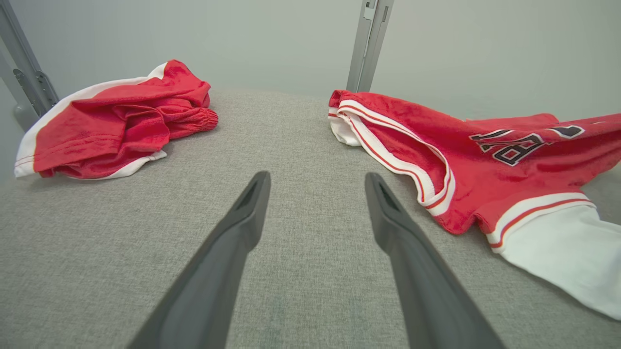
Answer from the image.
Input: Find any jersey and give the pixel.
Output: (x=485, y=164)
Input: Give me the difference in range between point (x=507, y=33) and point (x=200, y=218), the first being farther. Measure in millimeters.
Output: 411 mm
